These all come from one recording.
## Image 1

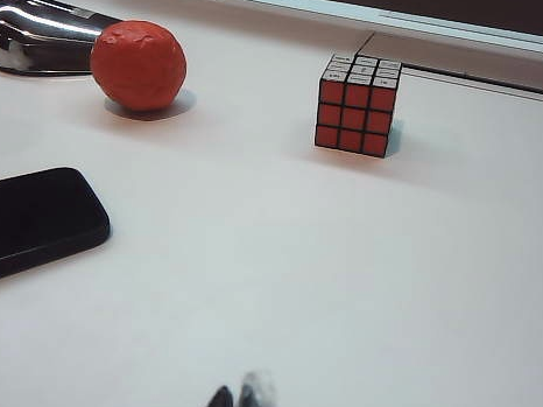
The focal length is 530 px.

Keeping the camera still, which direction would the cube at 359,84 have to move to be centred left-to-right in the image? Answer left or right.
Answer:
left
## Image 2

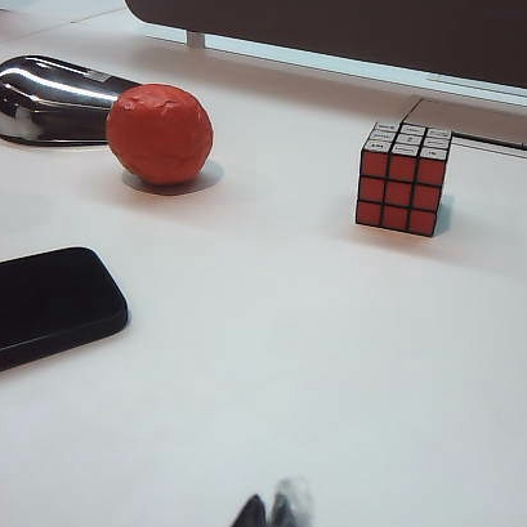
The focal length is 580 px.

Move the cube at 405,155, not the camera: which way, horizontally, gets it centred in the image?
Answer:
left
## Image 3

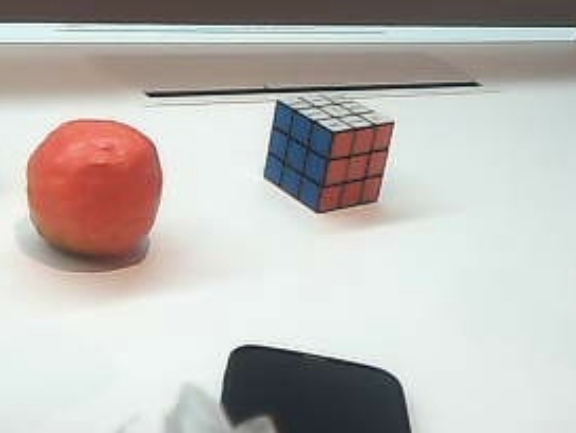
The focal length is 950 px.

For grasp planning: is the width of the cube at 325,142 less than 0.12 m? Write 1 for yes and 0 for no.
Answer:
1
